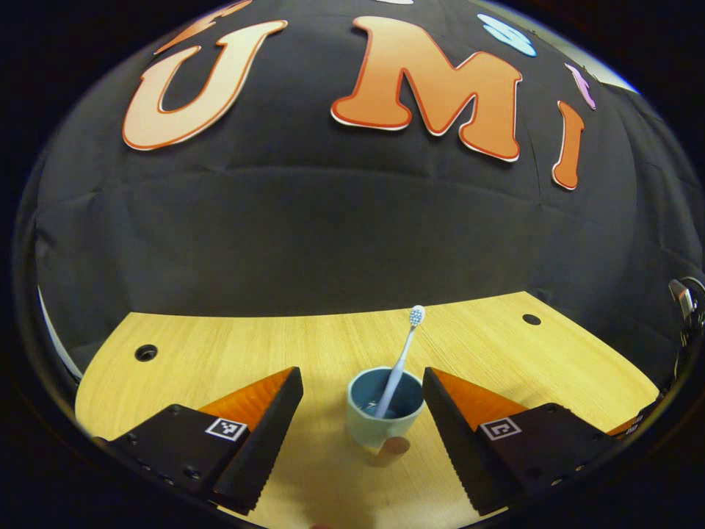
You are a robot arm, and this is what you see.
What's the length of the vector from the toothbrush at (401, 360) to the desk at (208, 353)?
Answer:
Estimated: 330 mm.
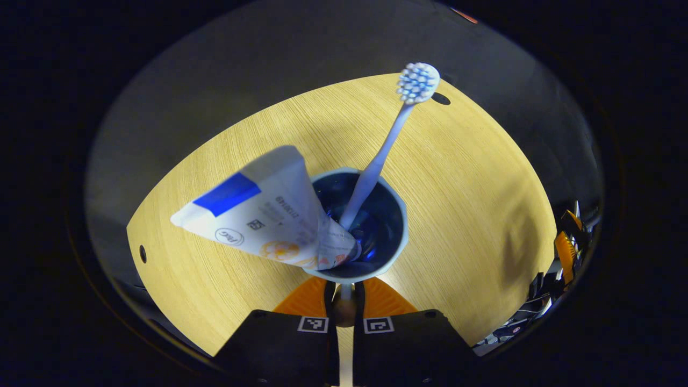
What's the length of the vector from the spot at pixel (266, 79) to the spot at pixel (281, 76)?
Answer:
Estimated: 23 mm.
